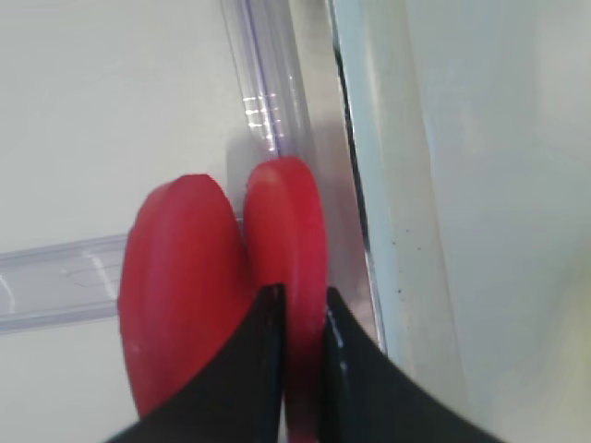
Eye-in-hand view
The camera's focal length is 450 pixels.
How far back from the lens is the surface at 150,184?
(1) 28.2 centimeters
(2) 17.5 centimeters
(2)
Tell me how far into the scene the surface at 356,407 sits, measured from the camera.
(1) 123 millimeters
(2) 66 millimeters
(2)
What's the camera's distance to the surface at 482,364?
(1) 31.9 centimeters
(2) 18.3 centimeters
(2)
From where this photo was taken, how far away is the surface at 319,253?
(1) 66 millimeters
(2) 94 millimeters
(2)
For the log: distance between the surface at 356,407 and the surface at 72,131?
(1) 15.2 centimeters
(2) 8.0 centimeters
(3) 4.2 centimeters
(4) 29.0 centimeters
(1)
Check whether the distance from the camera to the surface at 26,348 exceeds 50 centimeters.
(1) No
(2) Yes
(1)
